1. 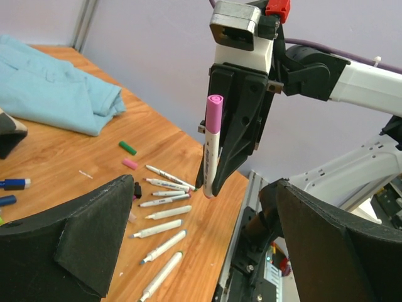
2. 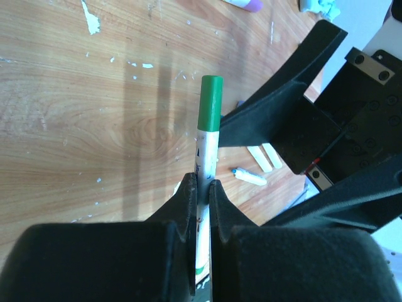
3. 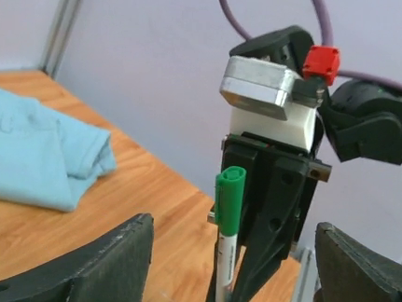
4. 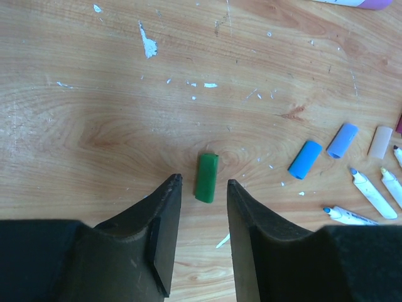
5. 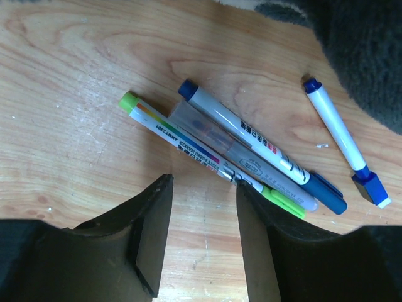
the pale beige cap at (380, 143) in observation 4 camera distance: 23 centimetres.
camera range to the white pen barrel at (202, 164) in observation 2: 14 centimetres.
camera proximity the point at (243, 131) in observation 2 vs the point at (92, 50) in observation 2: The point at (92, 50) in observation 2.
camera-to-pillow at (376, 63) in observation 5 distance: 4 centimetres.
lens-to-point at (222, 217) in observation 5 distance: 17 centimetres.
